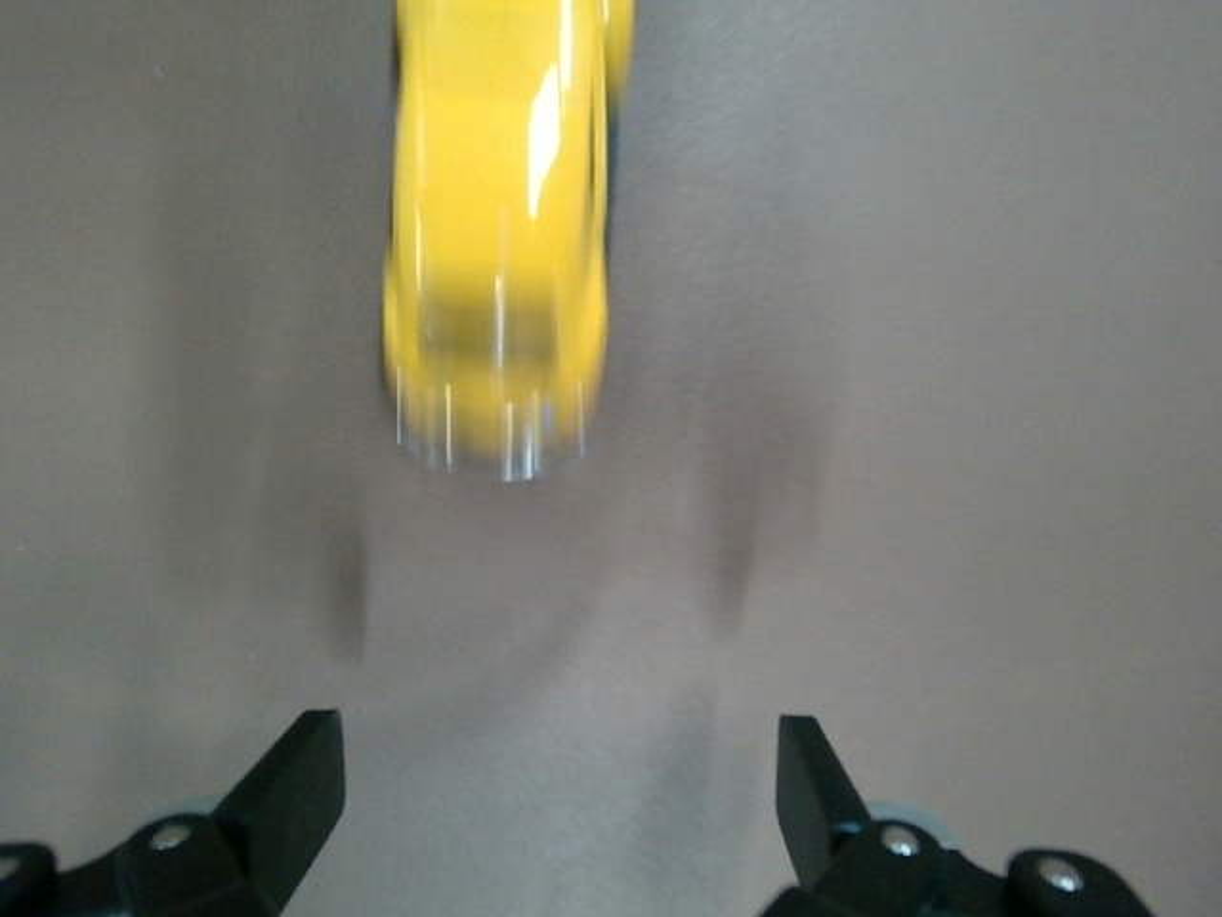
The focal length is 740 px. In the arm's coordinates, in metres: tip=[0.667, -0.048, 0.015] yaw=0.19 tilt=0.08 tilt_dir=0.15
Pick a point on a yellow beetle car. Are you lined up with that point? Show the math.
Yellow beetle car: at (510, 85)
Going straight down, the gripper lands at: (565, 705)
Error right in the picture ≈ -0.007 m
Error up in the picture ≈ 0.128 m
Picture right, in the arm's axes = (cos(yaw), sin(yaw)) = (cos(0.19), sin(0.19)) = (0.982, 0.189)
Picture up, in the arm's axes = (-sin(yaw), cos(yaw)) = (-0.189, 0.982)
Move = error right × picture right + error up × picture up = -0.007 × (0.982, 0.189) + 0.128 × (-0.189, 0.982) = (-0.031, 0.124) m
New position = tip + move = (0.667, -0.048) + (-0.031, 0.124) = (0.636, 0.076) m
Length of the move = √((-0.031)² + 0.124²) = 0.128 m
Lined up (within 0.02 m)? 0.128 ≥ 0.02, so no
